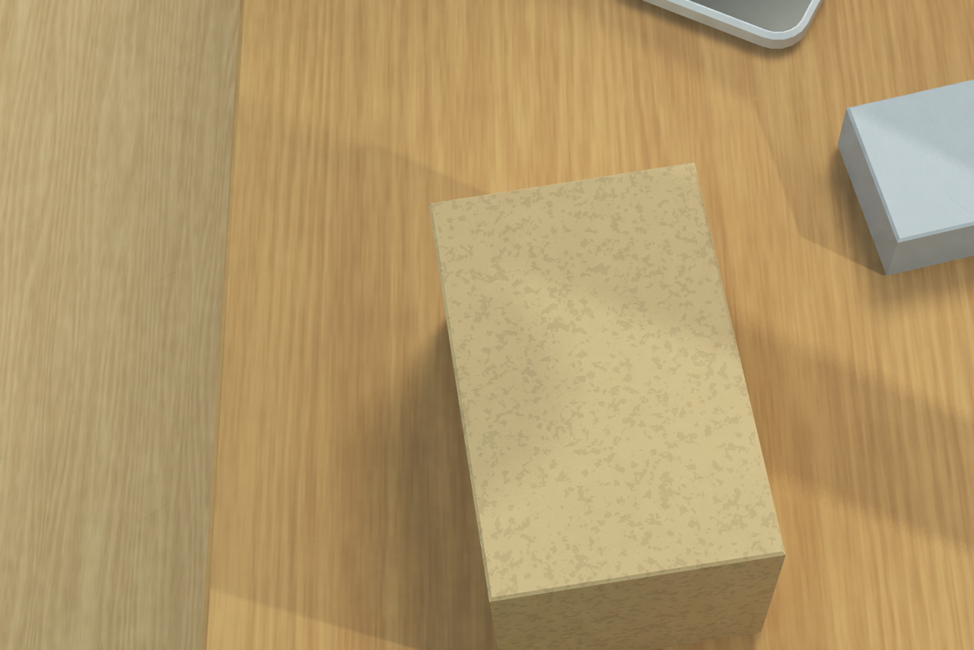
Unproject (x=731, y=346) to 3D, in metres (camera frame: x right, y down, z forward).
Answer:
(0.062, 0.005, 0.440)

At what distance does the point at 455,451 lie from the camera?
506 millimetres

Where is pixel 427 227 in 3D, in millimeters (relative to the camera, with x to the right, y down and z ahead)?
(-18, -30, 539)

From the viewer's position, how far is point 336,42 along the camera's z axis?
0.570 meters

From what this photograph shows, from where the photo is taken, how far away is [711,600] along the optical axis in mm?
442

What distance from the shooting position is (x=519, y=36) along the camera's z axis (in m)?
0.567

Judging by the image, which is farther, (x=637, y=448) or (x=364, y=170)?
(x=364, y=170)

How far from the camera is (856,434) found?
1.645 ft

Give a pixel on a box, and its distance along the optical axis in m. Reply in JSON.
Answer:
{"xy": [606, 415], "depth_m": 0.434}

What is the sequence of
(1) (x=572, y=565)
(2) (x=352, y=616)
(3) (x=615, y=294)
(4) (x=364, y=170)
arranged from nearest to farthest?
1. (1) (x=572, y=565)
2. (3) (x=615, y=294)
3. (2) (x=352, y=616)
4. (4) (x=364, y=170)

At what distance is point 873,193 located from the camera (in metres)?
0.516

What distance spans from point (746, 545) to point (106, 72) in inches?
39.71

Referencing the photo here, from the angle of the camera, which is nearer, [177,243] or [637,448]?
[637,448]

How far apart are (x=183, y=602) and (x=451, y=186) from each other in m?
0.668

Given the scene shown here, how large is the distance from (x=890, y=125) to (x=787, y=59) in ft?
0.171

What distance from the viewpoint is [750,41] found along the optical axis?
1.836 feet

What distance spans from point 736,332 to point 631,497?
109 mm

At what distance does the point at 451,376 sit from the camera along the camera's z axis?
1.693 ft
